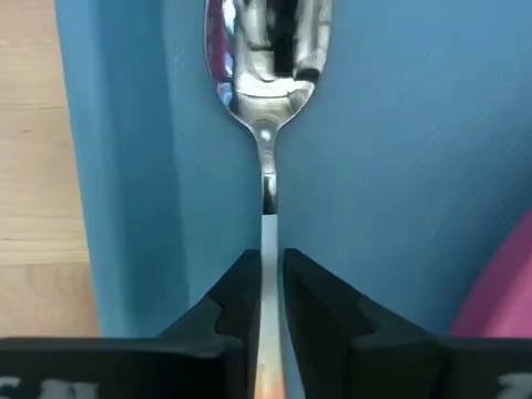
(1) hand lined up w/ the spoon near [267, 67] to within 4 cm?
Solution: no
